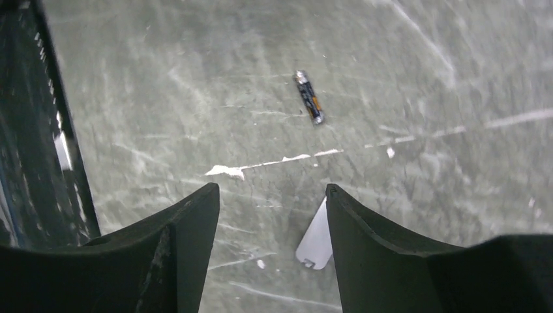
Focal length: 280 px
**What's the camera's distance to pixel 11,167?**
Somewhere near 9.3 inches.

**What's the difference between how far pixel 351,114 is and how far pixel 171,229 is from the camera?**
5.4 inches more distance.

**Please give distance of pixel 171,229 from pixel 351,114.**
Around 6.8 inches.

**Depth estimate for pixel 297,85, please.**
Close to 8.8 inches.

**Estimate how far from the lens pixel 83,207 is.**
Maybe 9.5 inches.

**the depth at pixel 383,152?**
Pixel 383,152 sits about 8.9 inches away.

